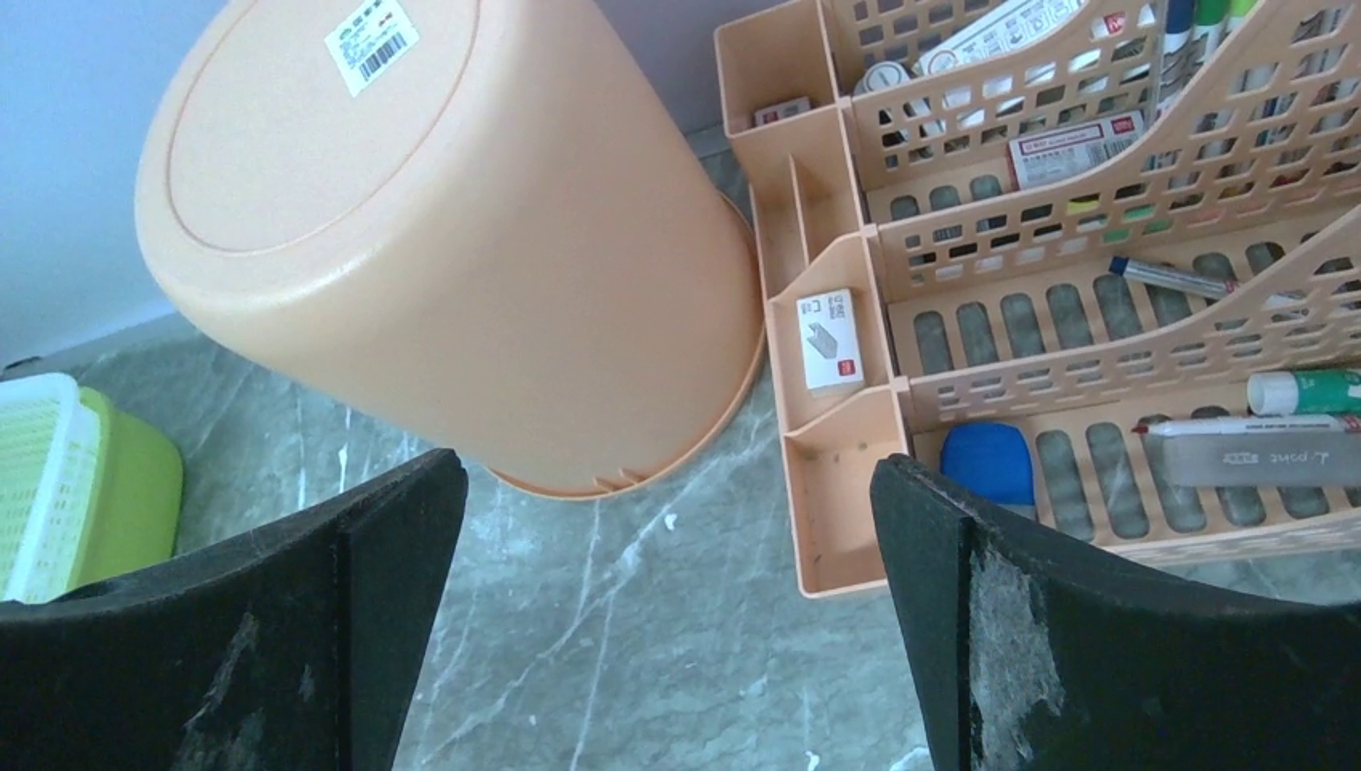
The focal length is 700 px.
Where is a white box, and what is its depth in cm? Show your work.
Pixel: (833, 368)
Edges: (802, 346), (858, 338)
Size in pixels = √((858 - 802)² + (346 - 338)²) = 57 px
Actual size ≈ 3.0 cm
Distance = focal length · actual size / size in pixels = 700 · 3.0 / 57 = 36.8 cm
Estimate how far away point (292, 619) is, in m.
0.08
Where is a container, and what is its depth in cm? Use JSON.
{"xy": [442, 228], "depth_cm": 22.5}
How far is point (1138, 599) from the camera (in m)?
0.07
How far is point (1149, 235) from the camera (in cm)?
35.6
